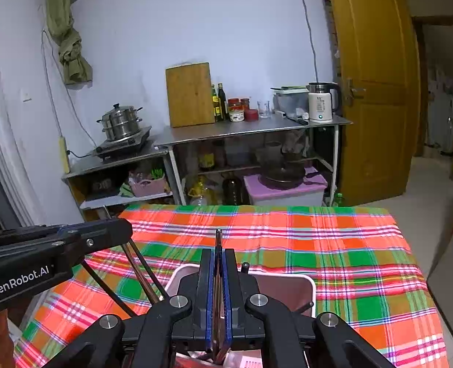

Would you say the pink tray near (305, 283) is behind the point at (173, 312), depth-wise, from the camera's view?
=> Yes.
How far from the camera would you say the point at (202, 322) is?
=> The camera is 7 cm from the point at (202, 322).
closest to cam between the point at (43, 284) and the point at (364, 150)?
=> The point at (43, 284) is the nearer one.
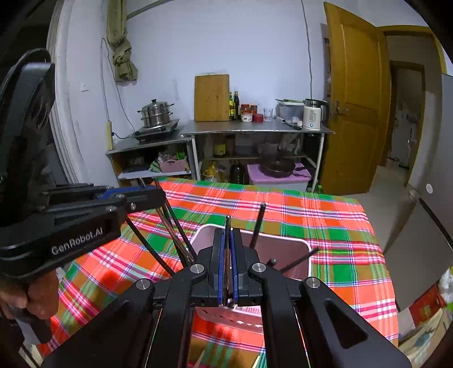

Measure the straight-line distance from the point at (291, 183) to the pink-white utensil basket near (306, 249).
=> About 126 cm, straight-line.
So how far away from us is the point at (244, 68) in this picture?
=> 129 cm from the camera.
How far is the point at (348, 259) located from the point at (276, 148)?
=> About 139 cm.
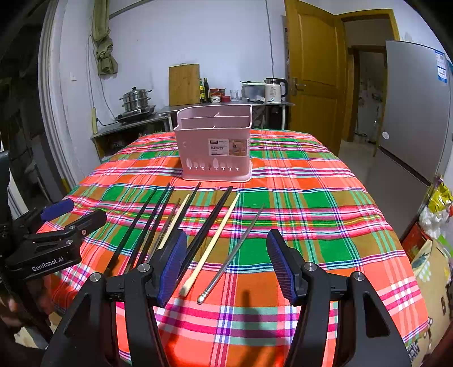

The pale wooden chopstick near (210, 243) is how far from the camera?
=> It's about 22 cm away.
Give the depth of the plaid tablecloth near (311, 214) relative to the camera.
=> Maybe 25 cm.
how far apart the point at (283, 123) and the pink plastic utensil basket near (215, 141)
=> Just about 142 cm.
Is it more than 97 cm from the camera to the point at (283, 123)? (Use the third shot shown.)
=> Yes.
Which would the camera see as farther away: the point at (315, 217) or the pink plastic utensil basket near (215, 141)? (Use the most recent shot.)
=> Looks like the pink plastic utensil basket near (215, 141).
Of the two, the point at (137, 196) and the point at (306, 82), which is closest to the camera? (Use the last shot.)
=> Looks like the point at (137, 196).
